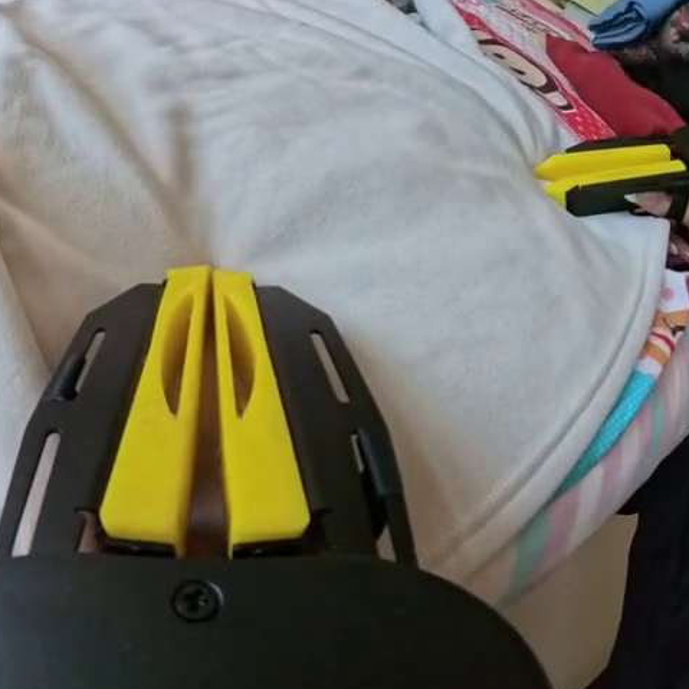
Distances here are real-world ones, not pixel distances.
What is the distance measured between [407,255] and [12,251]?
16.4cm

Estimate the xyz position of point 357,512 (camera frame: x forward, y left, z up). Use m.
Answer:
(0.072, -0.004, -0.030)

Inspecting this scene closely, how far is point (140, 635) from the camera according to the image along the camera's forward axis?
42mm

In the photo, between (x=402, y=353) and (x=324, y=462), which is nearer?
(x=324, y=462)

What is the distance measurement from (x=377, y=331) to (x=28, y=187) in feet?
0.518

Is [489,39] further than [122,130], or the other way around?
[489,39]

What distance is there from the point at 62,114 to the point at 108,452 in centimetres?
18.2

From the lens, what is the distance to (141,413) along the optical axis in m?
0.074

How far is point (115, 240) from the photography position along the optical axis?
135 millimetres

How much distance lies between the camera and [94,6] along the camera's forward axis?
0.232 metres

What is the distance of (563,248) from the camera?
0.220 metres

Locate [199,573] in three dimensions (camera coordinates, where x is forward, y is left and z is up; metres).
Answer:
(0.051, 0.018, -0.033)

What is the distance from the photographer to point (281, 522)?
67mm

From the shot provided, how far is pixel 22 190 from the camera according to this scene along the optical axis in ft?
0.406

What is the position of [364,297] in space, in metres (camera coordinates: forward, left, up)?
(0.162, -0.008, 0.018)

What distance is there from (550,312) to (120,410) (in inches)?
7.29

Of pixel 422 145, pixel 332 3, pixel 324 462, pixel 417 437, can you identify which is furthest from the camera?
pixel 332 3

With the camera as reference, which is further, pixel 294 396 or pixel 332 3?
pixel 332 3

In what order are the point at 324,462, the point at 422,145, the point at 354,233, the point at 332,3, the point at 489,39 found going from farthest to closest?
1. the point at 489,39
2. the point at 332,3
3. the point at 422,145
4. the point at 354,233
5. the point at 324,462

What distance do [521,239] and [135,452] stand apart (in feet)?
0.689

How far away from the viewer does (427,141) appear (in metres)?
0.235

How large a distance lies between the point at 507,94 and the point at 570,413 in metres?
0.296

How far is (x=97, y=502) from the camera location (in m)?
0.058
